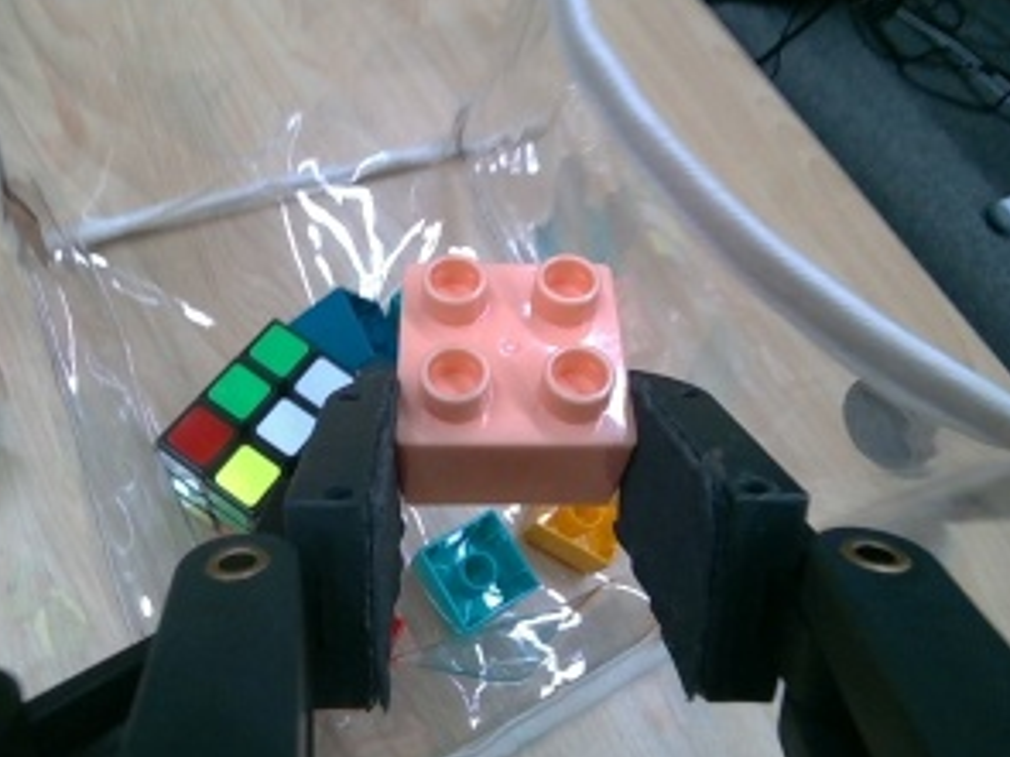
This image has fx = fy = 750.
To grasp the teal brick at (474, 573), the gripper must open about 1.3 inches.
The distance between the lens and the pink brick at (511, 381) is 3.6 inches.
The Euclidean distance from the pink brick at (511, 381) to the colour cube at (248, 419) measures 5.9 inches.
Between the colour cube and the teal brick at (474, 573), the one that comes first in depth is the colour cube.
